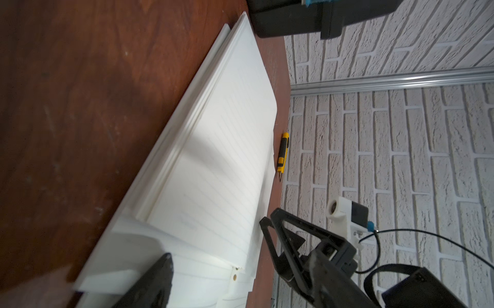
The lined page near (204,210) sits 1.7 in from the gripper's fingertips.
